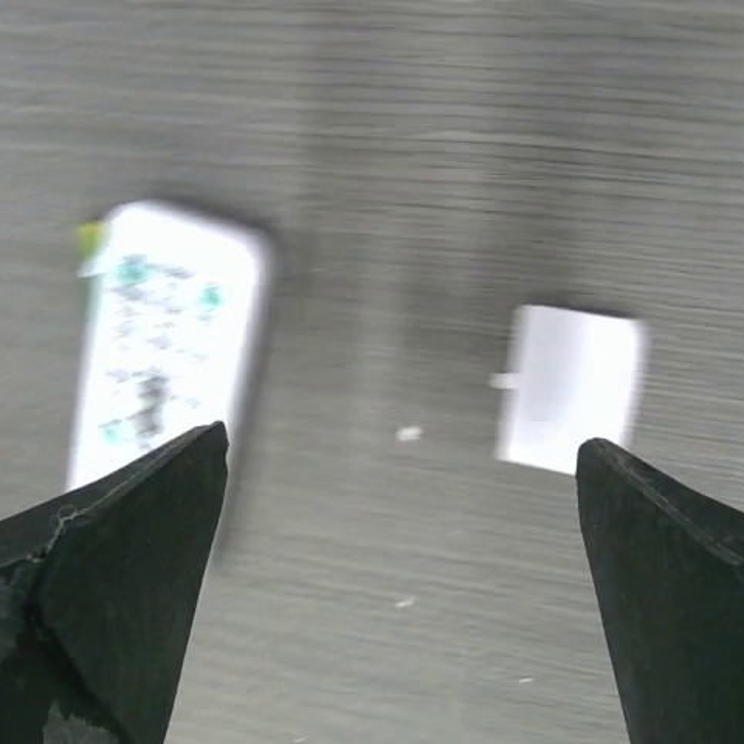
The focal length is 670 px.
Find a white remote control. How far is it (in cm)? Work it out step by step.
Position in the image: (177, 270)
Opposite edges: (85, 342), (251, 356)
Size in the image = √((251 − 85)² + (356 − 342)²) = 167 px
True size ≈ 5.2 cm
Depth = focal length × true size / size in the image = 670 × 5.2 / 167 = 20.9 cm
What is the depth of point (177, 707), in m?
0.26
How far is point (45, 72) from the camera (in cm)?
20.6
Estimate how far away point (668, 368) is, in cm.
19.5
